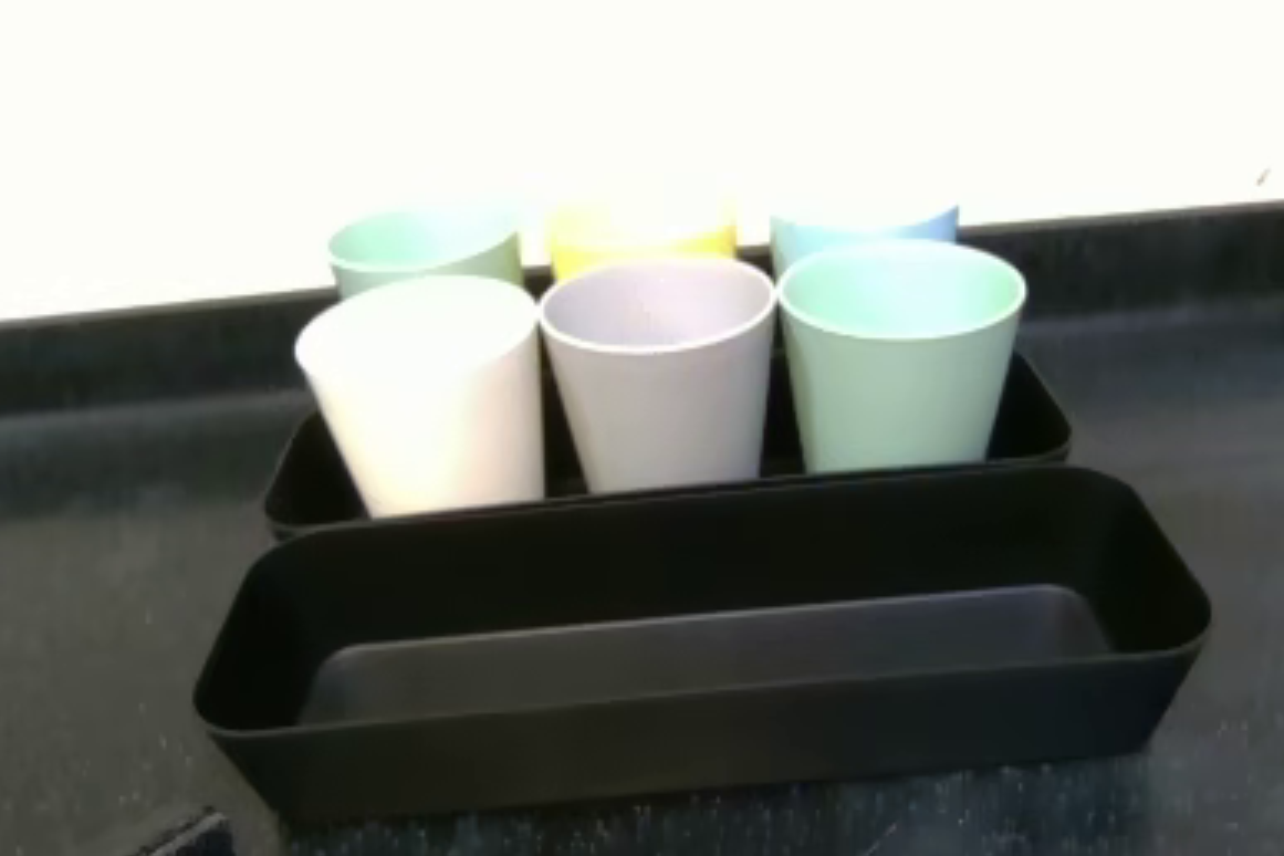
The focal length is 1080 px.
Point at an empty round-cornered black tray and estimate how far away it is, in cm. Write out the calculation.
Pixel: (718, 731)
Opposite edges: (198, 684), (1206, 597)
Apparent span = sqrt((1206 - 198)^2 + (684 - 597)^2) = 1012 px
True span ≈ 27.0 cm
Depth = focal length * true span / apparent span = 1080 * 27.0 / 1012 = 28.8 cm
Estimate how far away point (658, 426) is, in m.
0.339
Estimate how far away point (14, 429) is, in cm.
48.6
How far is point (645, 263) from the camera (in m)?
0.373
